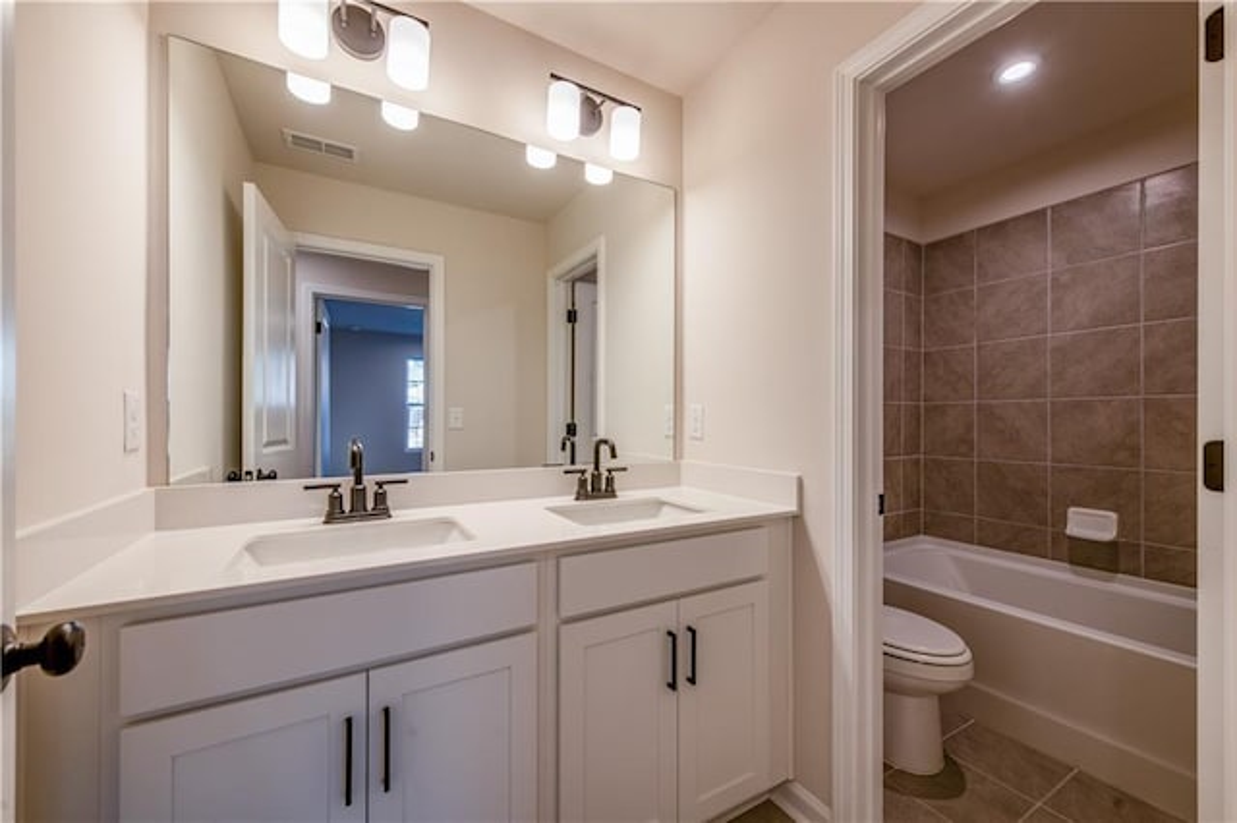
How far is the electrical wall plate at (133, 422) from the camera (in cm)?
107.3
